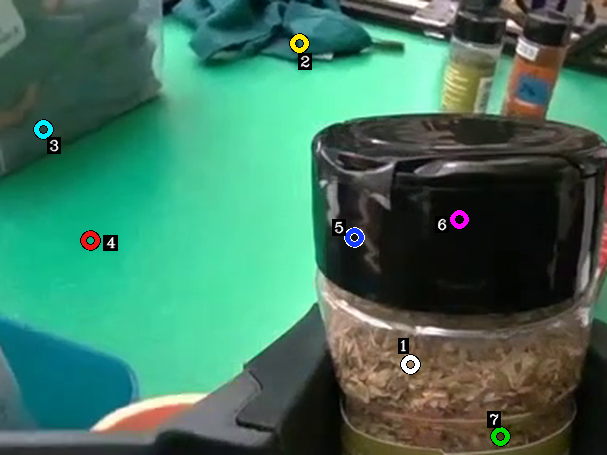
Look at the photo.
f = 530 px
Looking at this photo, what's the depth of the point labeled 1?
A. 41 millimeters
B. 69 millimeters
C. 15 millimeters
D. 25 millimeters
B
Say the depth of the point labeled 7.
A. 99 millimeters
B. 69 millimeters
B
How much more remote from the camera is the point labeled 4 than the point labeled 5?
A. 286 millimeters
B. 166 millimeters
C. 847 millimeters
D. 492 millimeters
A
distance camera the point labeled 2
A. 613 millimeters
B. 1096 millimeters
A
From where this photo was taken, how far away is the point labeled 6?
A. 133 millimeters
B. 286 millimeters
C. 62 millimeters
C
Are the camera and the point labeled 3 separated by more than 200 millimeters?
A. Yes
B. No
A
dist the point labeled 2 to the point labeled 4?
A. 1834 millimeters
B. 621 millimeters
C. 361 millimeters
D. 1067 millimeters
C
